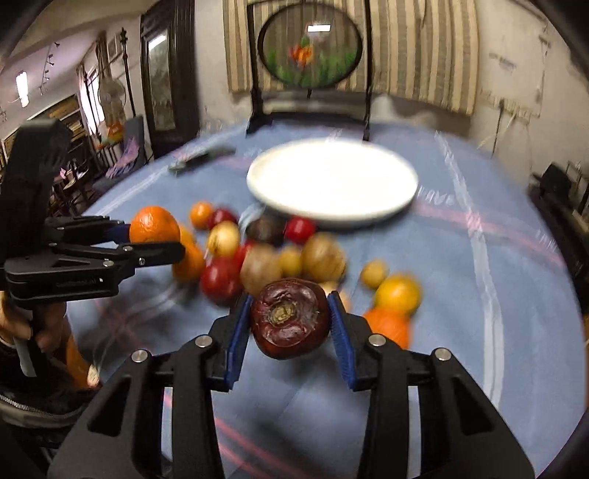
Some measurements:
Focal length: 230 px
Along the camera's viewing axis, the white oval plate @ (324, 180) is 0.350 metres out.
The physical width of the dark reddish-brown fruit @ (289, 315) comes out to 0.037 metres.
The large orange @ (154, 223) sits 0.145 metres from the camera.
The distance between the lens and the dark reddish-brown fruit @ (289, 315) is 0.098 metres.
